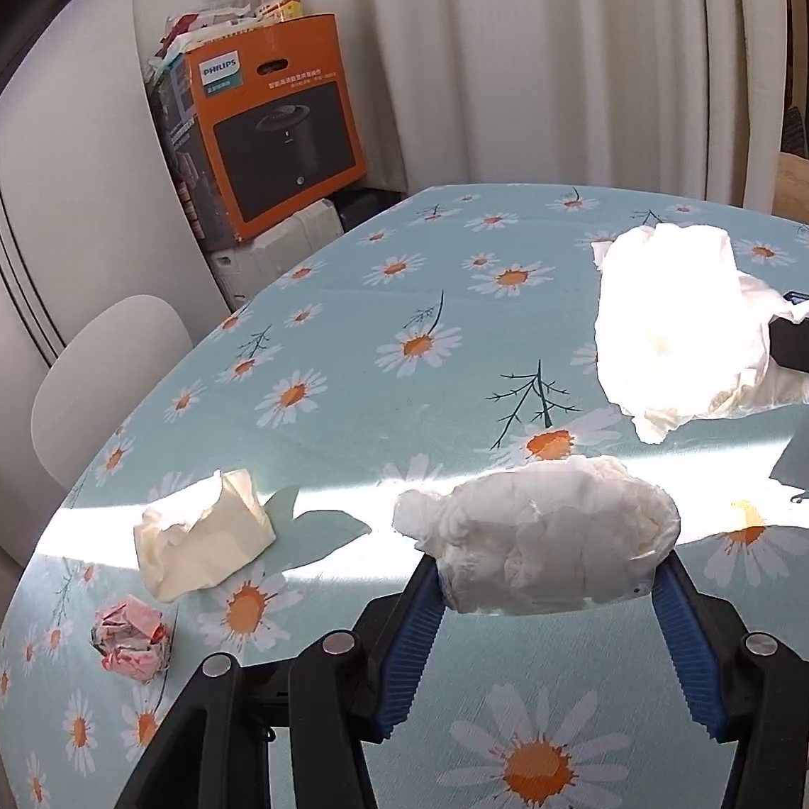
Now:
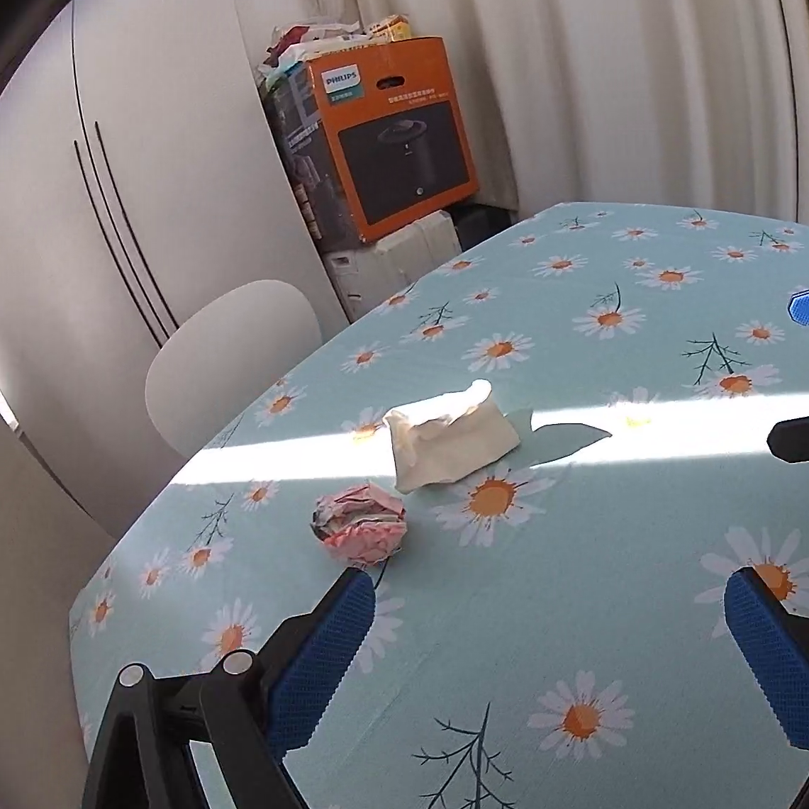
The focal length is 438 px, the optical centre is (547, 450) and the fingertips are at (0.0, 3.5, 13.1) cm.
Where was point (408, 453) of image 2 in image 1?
[154, 566]
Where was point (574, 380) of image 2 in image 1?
[352, 442]
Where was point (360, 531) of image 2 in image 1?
[118, 659]
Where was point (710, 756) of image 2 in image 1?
out of view
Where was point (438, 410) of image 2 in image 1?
[184, 510]
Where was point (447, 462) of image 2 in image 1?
[203, 566]
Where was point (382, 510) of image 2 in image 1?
[137, 633]
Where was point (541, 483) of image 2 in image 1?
[289, 597]
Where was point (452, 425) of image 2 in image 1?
[194, 530]
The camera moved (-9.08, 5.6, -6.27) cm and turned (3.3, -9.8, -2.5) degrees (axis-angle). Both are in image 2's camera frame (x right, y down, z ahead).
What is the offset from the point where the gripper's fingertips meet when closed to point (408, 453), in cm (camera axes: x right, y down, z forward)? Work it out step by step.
Match in image 1: (154, 566)
Lens distortion: too large to triangulate
Depth by eye ≈ 23.3 cm
Right of the camera ≈ -7.6 cm
Down from the camera ≈ 0.2 cm
Offset = (right, down, depth) - fingertips = (-7.6, 0.2, 23.3) - (0.0, 3.5, 13.1) = (-7.6, -3.3, 10.2) cm
Between the fingers? no
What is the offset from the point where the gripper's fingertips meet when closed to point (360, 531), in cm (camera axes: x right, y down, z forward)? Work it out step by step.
Match in image 1: (118, 659)
Lens distortion: too large to triangulate
Depth by eye ≈ 19.6 cm
Right of the camera ≈ -9.1 cm
Down from the camera ≈ 3.9 cm
Offset = (right, down, depth) - fingertips = (-9.1, 3.9, 19.6) - (0.0, 3.5, 13.1) = (-9.1, 0.4, 6.5) cm
Between the fingers? no
